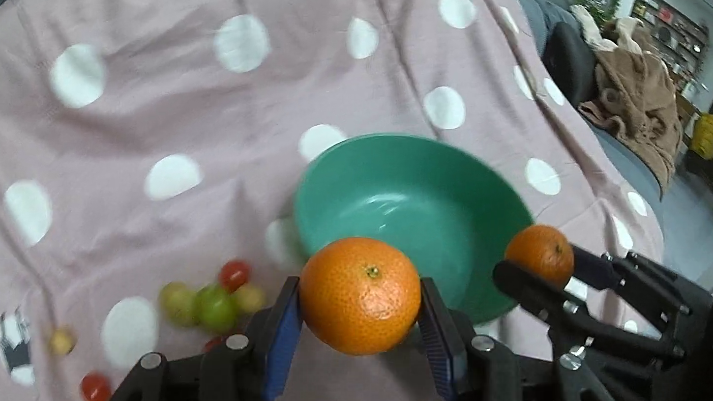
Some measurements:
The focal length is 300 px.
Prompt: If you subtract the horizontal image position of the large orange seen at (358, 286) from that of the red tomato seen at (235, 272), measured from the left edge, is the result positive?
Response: No.

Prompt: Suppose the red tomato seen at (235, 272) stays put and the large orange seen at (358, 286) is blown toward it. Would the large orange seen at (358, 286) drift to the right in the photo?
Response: No.

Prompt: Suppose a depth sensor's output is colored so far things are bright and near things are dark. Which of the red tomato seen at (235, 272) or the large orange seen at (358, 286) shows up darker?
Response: The large orange.

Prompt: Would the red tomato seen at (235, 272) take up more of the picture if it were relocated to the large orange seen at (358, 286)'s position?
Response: Yes.

